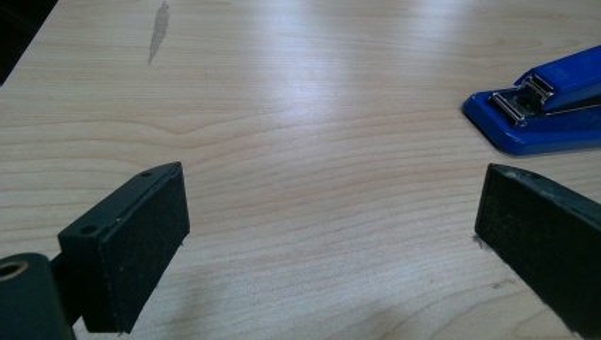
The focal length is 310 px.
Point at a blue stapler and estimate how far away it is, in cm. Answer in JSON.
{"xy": [537, 116], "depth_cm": 18.0}
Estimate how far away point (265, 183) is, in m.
0.143
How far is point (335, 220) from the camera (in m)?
0.134
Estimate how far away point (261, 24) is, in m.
0.245
